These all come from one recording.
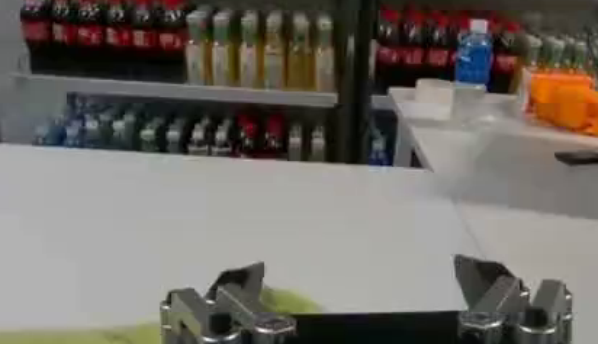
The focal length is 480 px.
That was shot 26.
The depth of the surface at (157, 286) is 0.420 metres.
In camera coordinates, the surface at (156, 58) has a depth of 1.412 metres.
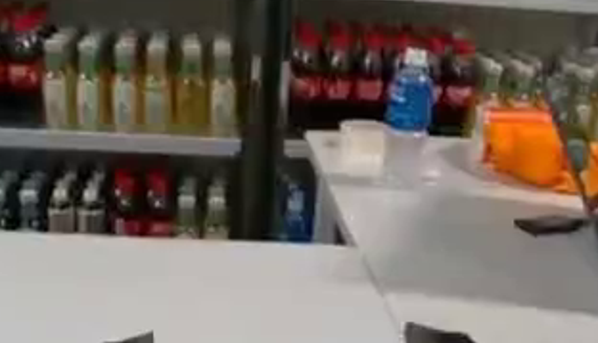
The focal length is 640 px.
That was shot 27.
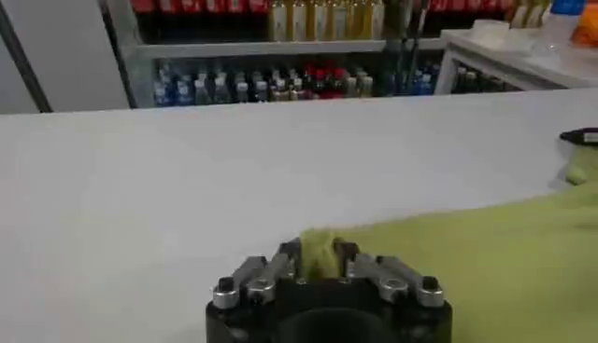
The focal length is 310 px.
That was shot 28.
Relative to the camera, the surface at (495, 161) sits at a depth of 0.349 metres.
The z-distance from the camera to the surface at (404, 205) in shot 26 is 0.588 metres.
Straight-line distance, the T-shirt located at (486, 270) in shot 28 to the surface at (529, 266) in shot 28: 0.032 metres.
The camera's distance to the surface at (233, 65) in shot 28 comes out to 1.297 metres.
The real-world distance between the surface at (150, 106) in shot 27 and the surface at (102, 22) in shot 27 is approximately 0.386 metres.
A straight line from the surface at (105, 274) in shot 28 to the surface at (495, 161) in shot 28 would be 0.394 metres long.
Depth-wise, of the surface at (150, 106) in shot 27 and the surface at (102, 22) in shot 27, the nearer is the surface at (150, 106) in shot 27.
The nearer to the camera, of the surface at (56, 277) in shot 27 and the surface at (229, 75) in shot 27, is the surface at (56, 277) in shot 27.
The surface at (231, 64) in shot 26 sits 1.391 metres from the camera.
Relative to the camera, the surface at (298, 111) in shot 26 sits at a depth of 1.591 metres.
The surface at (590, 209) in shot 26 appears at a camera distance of 0.594 metres.
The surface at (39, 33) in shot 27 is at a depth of 1.378 metres.
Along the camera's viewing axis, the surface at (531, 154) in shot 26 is 0.796 metres out.
